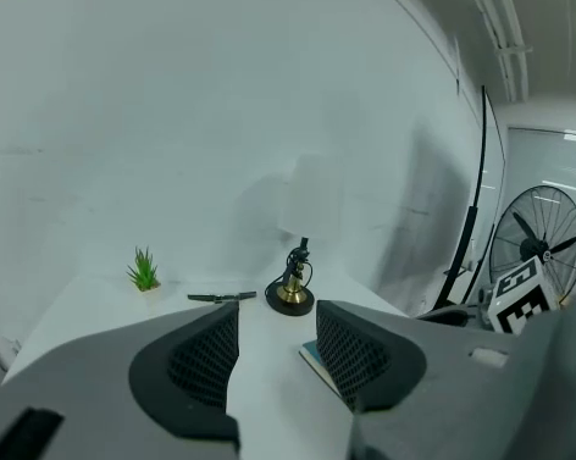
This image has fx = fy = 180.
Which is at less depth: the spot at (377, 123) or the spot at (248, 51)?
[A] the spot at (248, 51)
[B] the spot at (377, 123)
A

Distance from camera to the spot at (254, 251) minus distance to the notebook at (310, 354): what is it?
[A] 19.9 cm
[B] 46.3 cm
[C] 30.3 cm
A

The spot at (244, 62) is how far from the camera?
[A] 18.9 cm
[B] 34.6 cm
B

